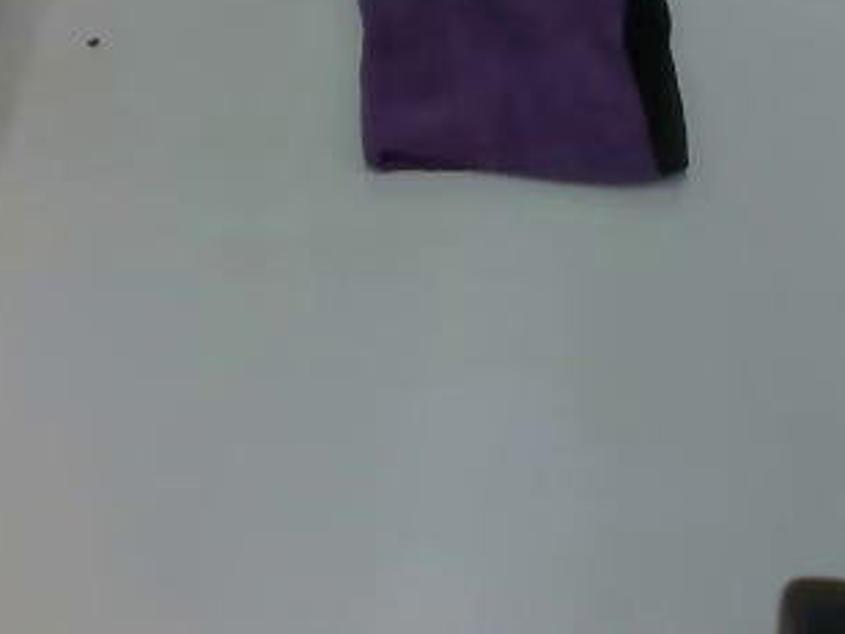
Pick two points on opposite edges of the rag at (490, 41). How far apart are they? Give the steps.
True size: about 10.9 cm
Opposite edges: (363, 41), (670, 41)
Size in the image = 670 - 363 = 307 px
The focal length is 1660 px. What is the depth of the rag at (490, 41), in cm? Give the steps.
Depth = focal length * true size / size in the image = 1660 * 10.9 / 307 = 58.9 cm
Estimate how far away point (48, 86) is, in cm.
58.0
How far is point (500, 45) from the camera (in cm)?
59.1
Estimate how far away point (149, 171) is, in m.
0.56
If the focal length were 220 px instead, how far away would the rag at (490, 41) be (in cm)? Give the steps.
Depth = focal length * true size / size in the image = 220 * 10.9 / 307 = 7.8 cm
